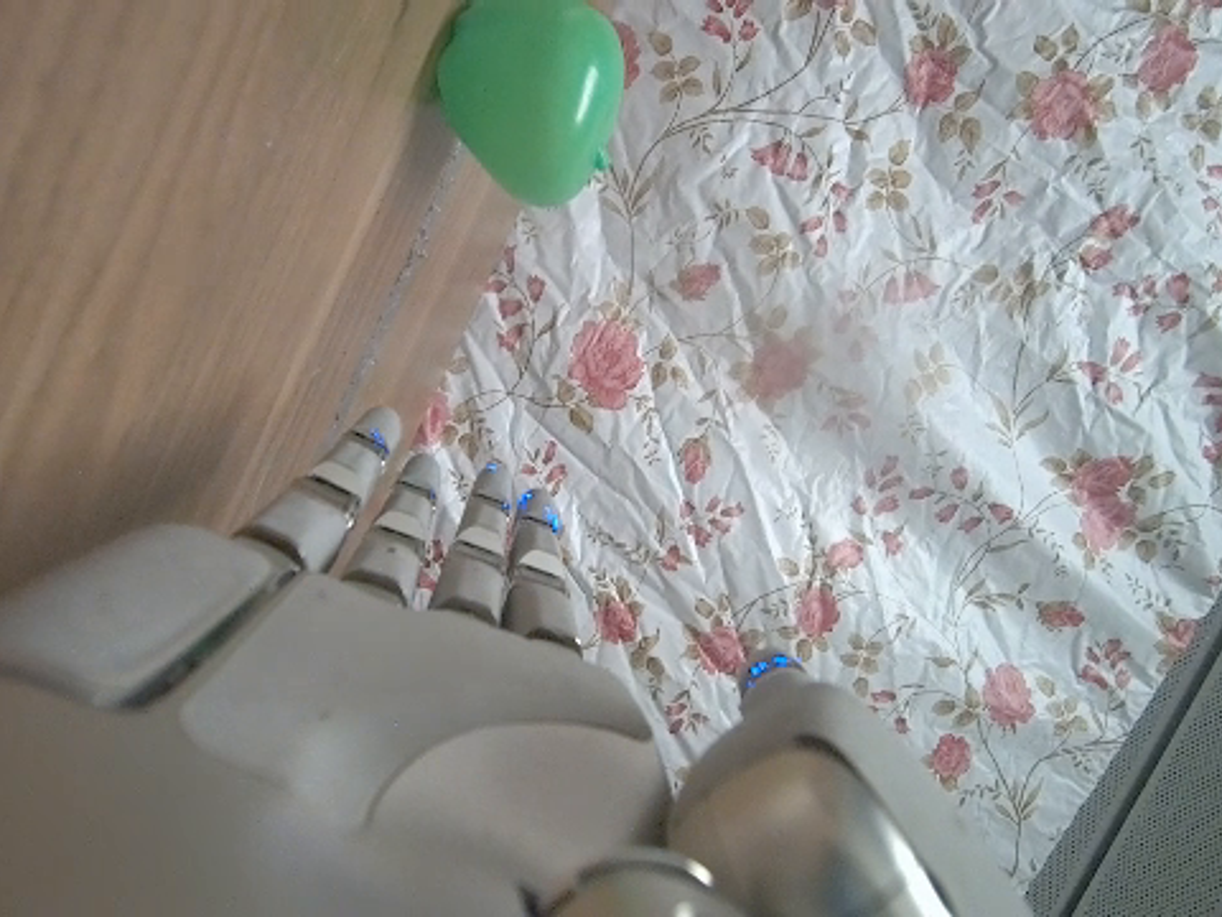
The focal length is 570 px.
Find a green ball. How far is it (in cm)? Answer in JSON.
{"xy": [533, 95], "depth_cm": 21.3}
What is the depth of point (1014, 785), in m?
0.618
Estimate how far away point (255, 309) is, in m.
0.183
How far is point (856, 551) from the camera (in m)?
0.591
